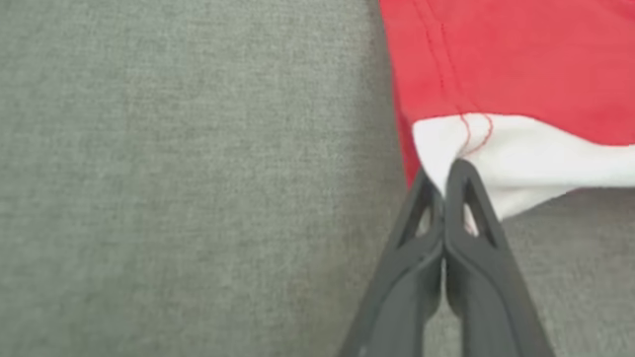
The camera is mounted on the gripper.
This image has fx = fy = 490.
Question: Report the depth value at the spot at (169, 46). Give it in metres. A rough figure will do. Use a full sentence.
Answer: From the lens, the spot at (169, 46) is about 0.16 m away.

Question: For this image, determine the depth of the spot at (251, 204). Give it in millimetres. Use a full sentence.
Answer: From the lens, the spot at (251, 204) is about 130 mm away.

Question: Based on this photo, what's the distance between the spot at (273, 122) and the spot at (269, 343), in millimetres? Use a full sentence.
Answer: Going straight from the spot at (273, 122) to the spot at (269, 343) covers 59 mm.

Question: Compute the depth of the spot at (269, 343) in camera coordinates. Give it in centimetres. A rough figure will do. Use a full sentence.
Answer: The spot at (269, 343) lies at roughly 11 cm from the camera.

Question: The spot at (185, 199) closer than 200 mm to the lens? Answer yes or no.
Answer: yes

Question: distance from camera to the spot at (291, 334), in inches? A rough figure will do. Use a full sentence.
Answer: The depth of the spot at (291, 334) is 5 in.

